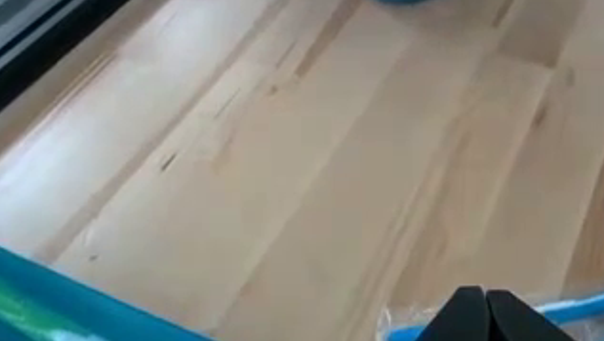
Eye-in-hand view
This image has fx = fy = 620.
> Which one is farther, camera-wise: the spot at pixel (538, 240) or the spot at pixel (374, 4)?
spot at pixel (374, 4)
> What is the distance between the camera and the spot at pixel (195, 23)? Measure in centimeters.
42.0
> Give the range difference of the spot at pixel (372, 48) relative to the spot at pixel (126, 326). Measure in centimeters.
15.9
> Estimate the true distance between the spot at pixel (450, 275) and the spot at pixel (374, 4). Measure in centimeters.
21.0
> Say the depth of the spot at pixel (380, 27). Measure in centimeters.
39.7
